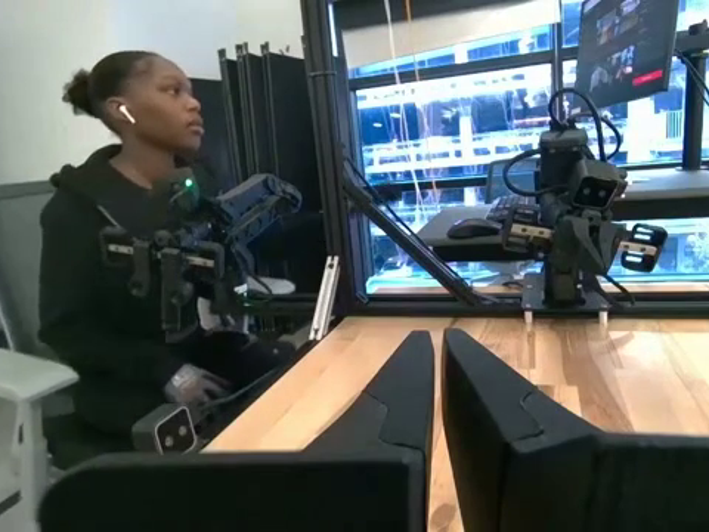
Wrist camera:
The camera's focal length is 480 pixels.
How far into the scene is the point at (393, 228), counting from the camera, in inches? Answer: 31.5 in.
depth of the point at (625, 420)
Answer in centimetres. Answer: 43.5 cm.
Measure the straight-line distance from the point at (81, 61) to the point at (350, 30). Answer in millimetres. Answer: 1766 mm.
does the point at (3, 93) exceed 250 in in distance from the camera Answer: No.
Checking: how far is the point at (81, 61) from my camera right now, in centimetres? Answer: 282.2 cm.
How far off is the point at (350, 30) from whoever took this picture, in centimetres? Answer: 350.6 cm.
